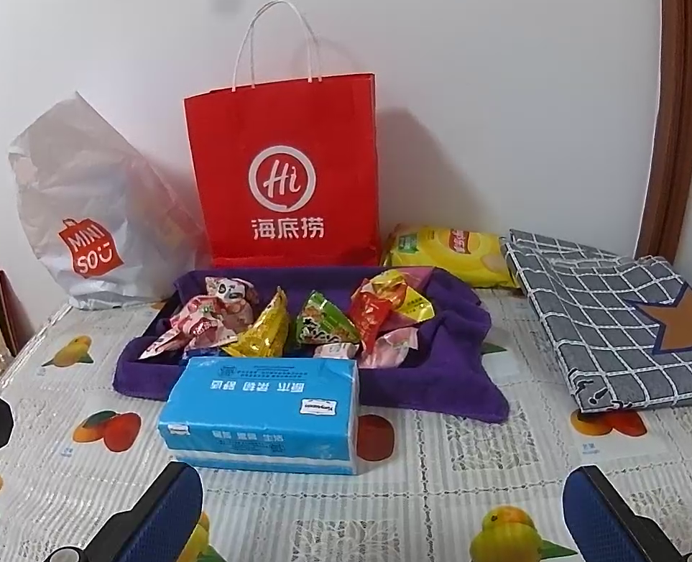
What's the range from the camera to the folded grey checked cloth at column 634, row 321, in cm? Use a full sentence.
From the viewpoint of this photo, the folded grey checked cloth at column 634, row 321 is 45.4 centimetres away.

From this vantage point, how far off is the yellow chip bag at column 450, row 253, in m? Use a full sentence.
From the lens, the yellow chip bag at column 450, row 253 is about 0.578 metres away.

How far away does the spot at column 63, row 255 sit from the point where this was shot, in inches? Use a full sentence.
The spot at column 63, row 255 appears at a camera distance of 21.7 inches.

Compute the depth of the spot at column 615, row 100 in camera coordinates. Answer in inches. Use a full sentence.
The z-distance from the camera to the spot at column 615, row 100 is 21.5 inches.

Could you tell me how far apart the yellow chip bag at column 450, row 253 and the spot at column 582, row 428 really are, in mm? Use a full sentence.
Measured point to point, the yellow chip bag at column 450, row 253 and the spot at column 582, row 428 are 301 millimetres apart.

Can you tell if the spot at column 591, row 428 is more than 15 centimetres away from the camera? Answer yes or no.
Yes

